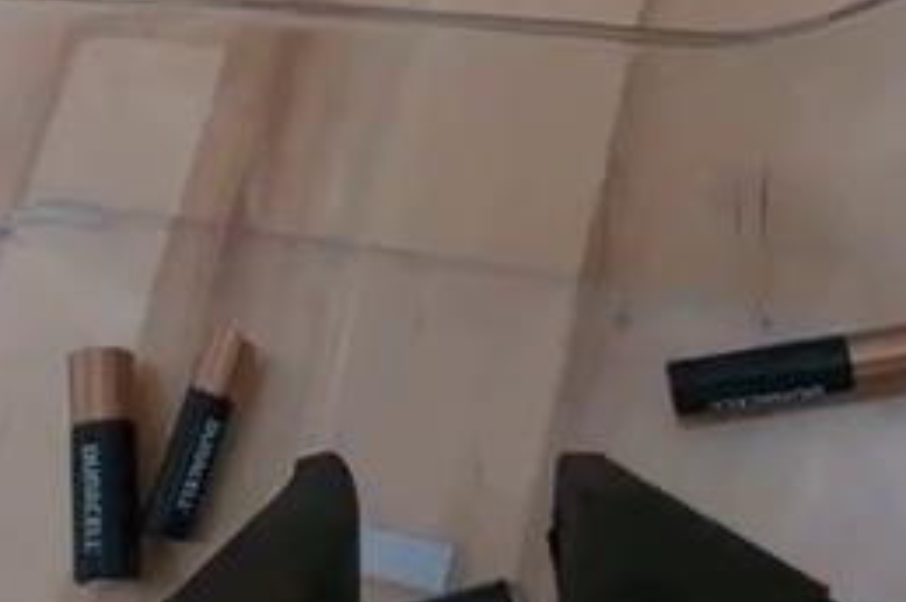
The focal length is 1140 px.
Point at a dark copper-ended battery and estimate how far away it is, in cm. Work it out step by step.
Position in the image: (204, 414)
Endpoints: (166, 537), (233, 334)
Span in pixels = sqrt((233 - 166)^2 + (537 - 334)^2) = 214 px
Actual span: about 4.4 cm
Depth = focal length * actual span / span in pixels = 1140 * 4.4 / 214 = 23.4 cm
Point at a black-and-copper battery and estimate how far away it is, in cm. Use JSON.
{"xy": [865, 362], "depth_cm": 19.2}
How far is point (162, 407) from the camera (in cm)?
24.8
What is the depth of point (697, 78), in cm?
22.9
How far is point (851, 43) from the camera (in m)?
0.220
